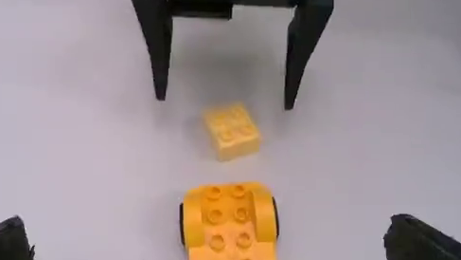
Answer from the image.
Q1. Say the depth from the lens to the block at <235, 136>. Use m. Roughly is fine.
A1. About 0.28 m.

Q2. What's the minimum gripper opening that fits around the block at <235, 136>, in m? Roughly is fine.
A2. About 0.04 m.

